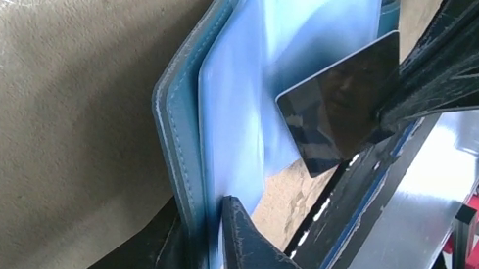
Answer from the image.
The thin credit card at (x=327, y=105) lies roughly 7 centimetres from the fingertips.
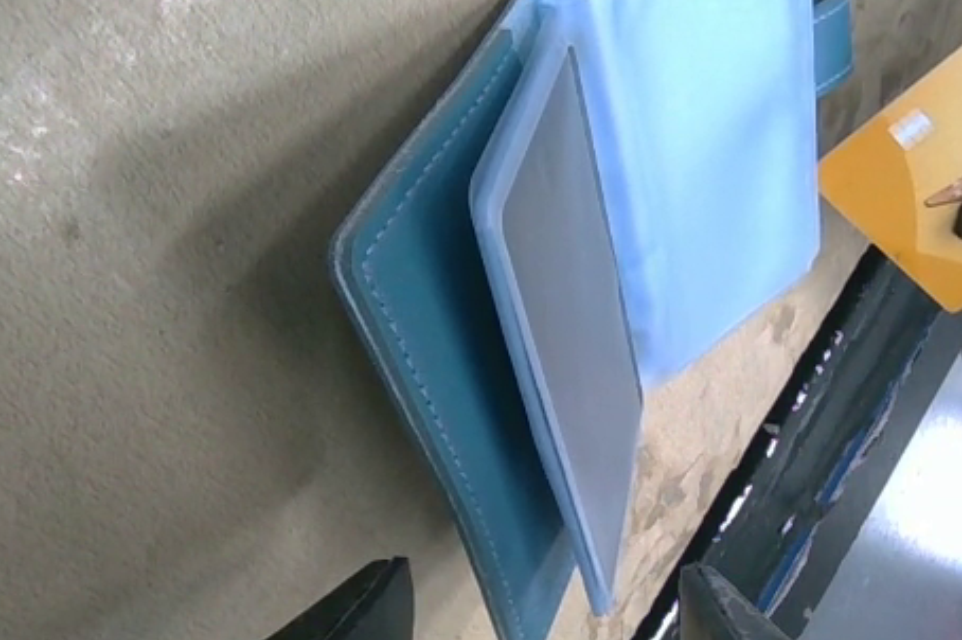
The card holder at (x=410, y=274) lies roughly 6 centimetres from the fingertips.
